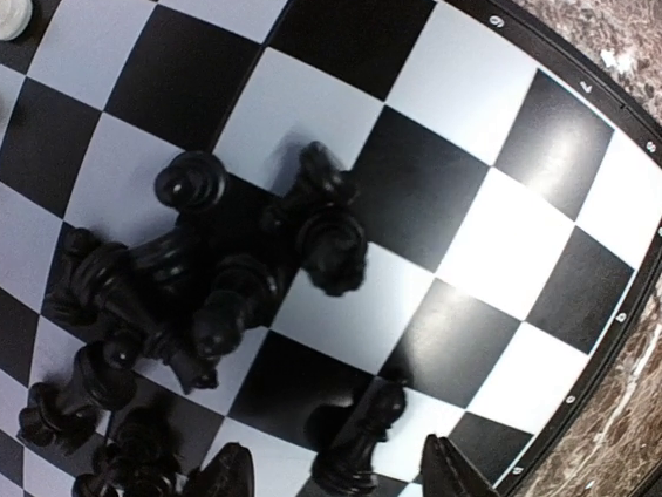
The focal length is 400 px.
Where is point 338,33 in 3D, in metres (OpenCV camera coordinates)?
(0.002, -0.052, 0.088)

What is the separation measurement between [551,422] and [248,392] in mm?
99

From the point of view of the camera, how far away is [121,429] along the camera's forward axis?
10.2cm

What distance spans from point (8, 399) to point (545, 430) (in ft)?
0.616

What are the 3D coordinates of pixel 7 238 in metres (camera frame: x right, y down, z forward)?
(-0.097, -0.003, 0.093)

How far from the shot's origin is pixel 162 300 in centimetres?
8.5

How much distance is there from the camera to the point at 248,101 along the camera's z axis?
90 mm

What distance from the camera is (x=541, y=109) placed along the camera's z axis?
0.093 metres

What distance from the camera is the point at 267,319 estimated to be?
10.1cm

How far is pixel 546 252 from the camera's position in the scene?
100mm

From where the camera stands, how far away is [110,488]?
0.102 meters

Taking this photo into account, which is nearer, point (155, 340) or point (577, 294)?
point (155, 340)

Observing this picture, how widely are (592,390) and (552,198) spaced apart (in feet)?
0.229

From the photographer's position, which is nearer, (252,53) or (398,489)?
(252,53)

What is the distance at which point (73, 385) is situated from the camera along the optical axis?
0.088m

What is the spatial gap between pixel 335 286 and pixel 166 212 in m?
0.049

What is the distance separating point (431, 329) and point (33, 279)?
0.379ft

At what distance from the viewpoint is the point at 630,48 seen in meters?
0.104

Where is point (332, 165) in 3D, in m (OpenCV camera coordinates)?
(0.000, -0.017, 0.080)
